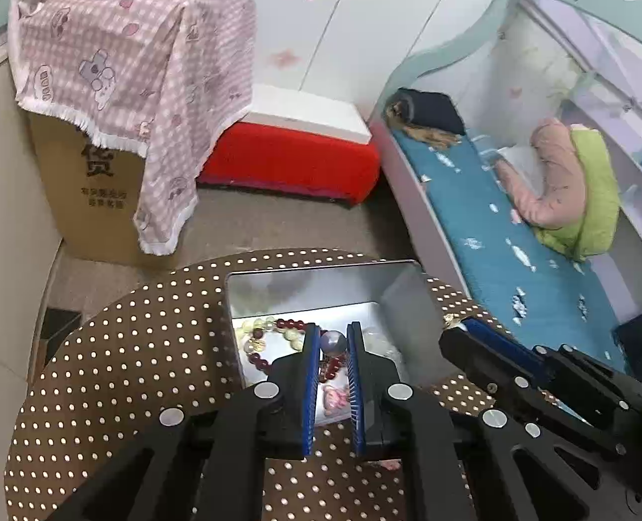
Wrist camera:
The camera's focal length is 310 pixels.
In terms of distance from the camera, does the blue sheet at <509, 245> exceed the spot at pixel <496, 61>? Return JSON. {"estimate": false}
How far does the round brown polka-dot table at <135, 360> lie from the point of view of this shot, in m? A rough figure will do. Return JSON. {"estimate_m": 0.18}
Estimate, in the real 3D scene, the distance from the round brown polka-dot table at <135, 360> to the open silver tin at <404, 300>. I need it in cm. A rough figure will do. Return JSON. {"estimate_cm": 21}
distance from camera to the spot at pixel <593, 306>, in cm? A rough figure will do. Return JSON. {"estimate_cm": 103}
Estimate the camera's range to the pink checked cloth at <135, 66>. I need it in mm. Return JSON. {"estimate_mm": 401}
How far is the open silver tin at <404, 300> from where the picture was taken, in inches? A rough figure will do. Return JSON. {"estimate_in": 10}
